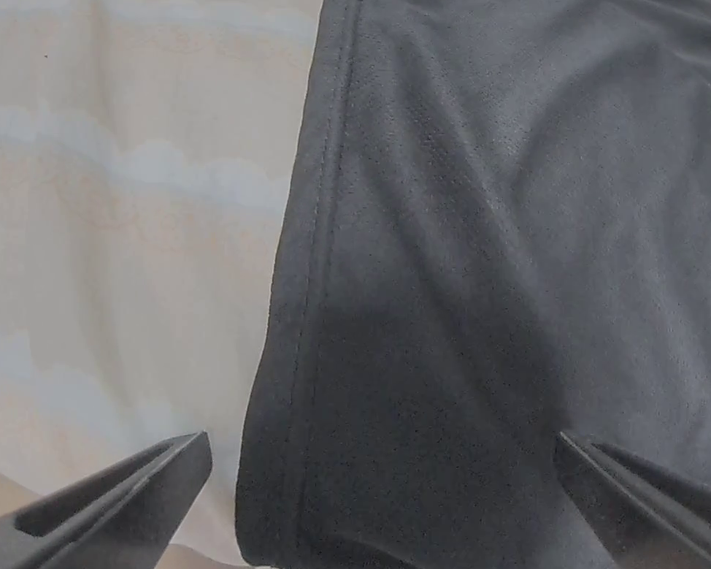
Distance from camera to pixel (515, 372): does it exceed 2.6 inches?
Answer:
Yes.
Please determine how far apart pixel (244, 307) and pixel (299, 461) are. Measure in inches. Tell me briefly.
Answer:
Taking depth into account, pixel (244, 307) and pixel (299, 461) are 1.7 inches apart.
I want to know how far pixel (280, 2) is from the camera. Measure in inches. Tell me briefly.
Answer:
The camera sees pixel (280, 2) at a depth of 5.4 inches.
What is the distance between the camera and pixel (696, 383)? Measure in inches. Tell me briefly.
Answer:
In camera coordinates, pixel (696, 383) has a depth of 4.1 inches.
